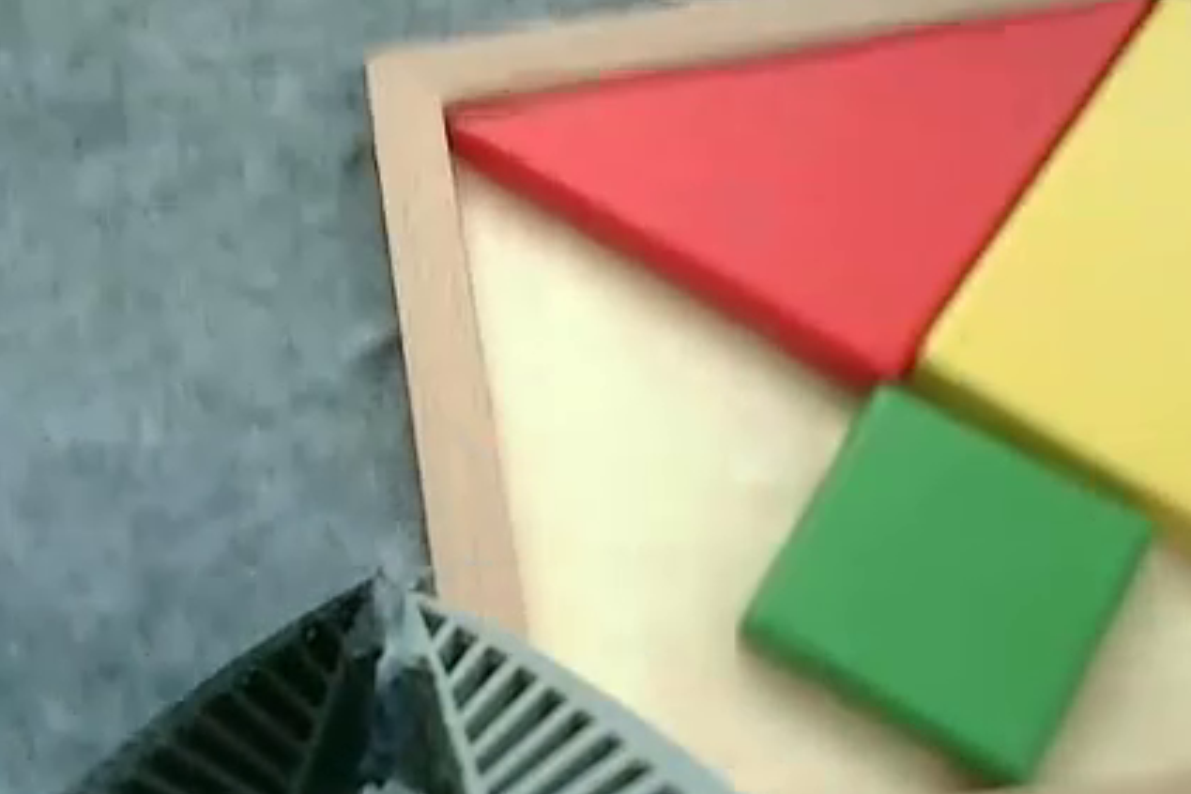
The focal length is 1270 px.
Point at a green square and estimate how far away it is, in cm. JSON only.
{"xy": [950, 578], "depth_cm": 14.2}
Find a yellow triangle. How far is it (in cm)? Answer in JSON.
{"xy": [1136, 319], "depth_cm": 15.2}
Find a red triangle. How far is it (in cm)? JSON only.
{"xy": [823, 190], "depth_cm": 16.2}
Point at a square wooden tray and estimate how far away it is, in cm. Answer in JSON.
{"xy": [623, 451], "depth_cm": 16.0}
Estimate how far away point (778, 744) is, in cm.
14.6
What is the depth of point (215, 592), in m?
0.162
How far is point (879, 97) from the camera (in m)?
0.166
